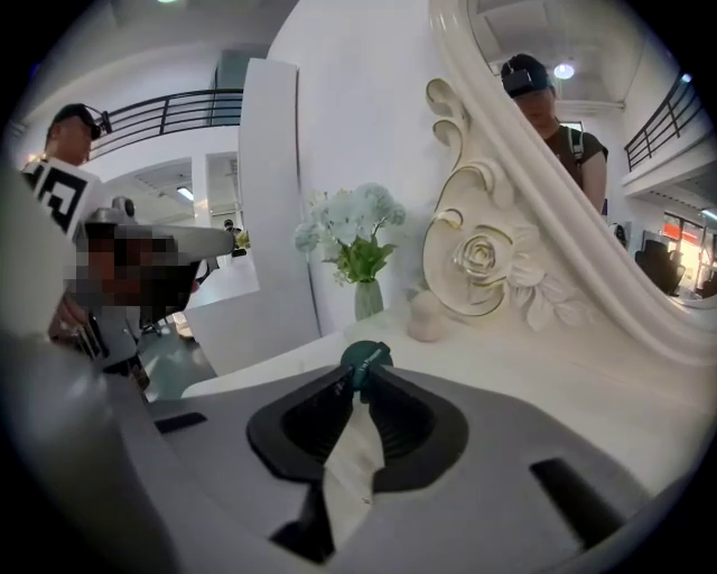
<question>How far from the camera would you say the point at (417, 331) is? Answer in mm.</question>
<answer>181 mm</answer>
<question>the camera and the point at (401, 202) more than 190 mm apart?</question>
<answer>yes</answer>
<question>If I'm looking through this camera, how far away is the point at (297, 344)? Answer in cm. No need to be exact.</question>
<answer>84 cm</answer>
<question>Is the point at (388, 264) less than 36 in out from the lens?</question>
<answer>yes</answer>
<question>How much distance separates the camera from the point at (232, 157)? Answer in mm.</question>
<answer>1938 mm</answer>
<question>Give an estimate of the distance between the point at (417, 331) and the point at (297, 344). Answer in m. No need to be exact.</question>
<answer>0.82 m</answer>
